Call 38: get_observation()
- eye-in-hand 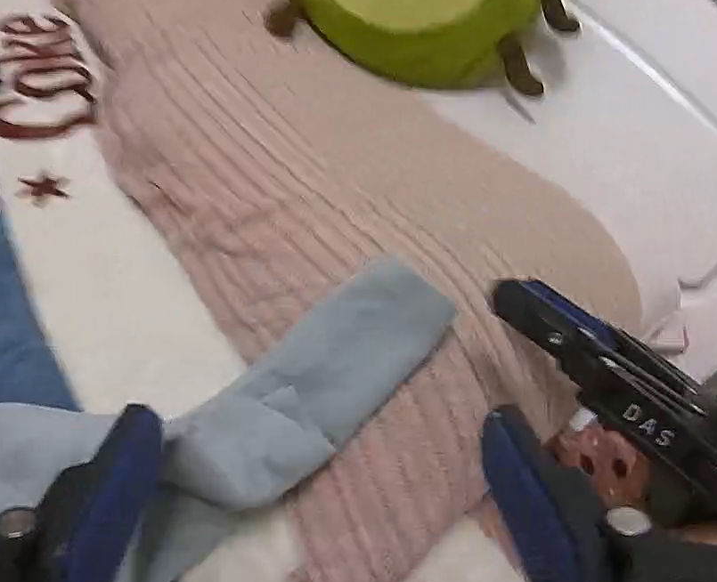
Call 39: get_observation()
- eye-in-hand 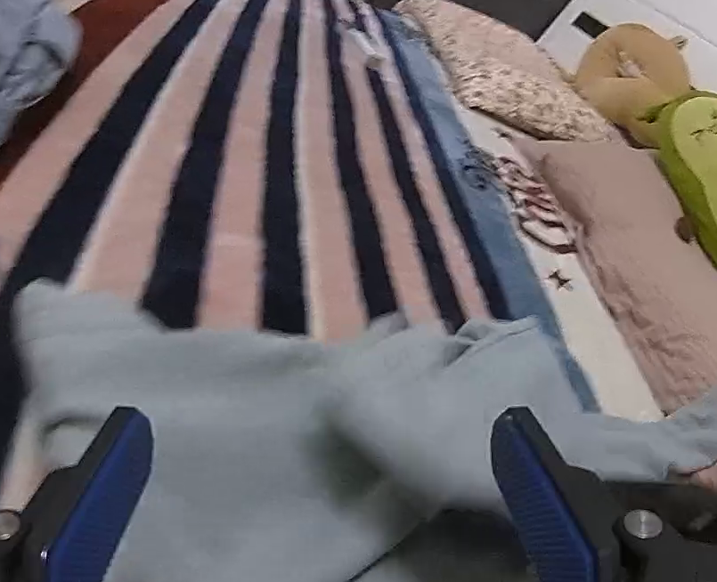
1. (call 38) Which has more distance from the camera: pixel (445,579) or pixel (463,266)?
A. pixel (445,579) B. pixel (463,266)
B
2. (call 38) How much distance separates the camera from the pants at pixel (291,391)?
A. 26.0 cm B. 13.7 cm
A
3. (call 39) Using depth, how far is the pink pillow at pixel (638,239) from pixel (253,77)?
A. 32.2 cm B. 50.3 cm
B
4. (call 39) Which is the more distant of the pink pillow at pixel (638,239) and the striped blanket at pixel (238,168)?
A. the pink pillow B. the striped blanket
A
